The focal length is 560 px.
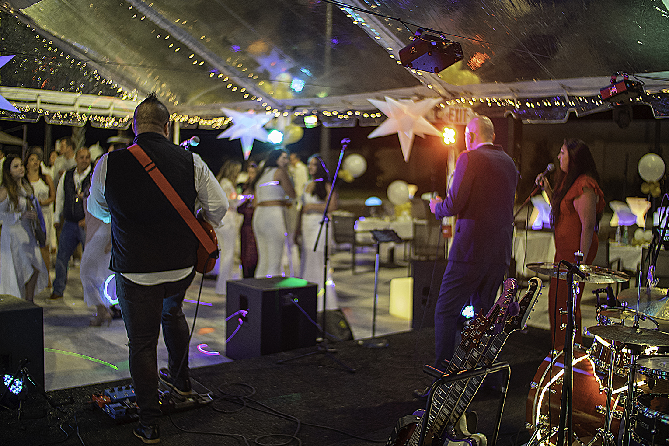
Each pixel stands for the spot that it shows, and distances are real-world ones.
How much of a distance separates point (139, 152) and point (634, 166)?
13.7 metres

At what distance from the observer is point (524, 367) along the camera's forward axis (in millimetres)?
4449

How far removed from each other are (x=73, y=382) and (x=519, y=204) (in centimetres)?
943

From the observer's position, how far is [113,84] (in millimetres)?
4621

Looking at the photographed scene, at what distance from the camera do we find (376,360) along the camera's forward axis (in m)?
4.47

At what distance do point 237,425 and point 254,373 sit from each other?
0.86 metres

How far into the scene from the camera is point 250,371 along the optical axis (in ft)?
13.4

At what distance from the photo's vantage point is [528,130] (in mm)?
15430

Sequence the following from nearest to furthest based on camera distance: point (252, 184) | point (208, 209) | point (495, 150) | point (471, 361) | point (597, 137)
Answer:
point (471, 361)
point (208, 209)
point (495, 150)
point (252, 184)
point (597, 137)

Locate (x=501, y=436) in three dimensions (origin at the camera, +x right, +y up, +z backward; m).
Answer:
(0.95, -1.21, -3.17)

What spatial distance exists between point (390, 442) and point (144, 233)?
160 cm

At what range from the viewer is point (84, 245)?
5.53 meters

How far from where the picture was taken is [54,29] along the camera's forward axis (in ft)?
12.9

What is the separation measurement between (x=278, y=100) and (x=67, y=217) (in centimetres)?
262

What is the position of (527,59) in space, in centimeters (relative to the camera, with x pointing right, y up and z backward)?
(151, 128, -437)

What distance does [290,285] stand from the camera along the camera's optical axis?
14.8ft

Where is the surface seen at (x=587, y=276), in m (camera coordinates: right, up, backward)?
(1.27, -0.27, -2.79)

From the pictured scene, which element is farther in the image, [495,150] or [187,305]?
[187,305]

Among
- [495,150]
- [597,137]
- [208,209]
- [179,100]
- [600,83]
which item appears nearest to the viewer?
[208,209]

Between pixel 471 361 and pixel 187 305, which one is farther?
pixel 187 305

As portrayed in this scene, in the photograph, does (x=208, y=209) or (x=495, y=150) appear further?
(x=495, y=150)

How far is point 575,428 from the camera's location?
2916 millimetres

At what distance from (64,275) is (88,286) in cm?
138
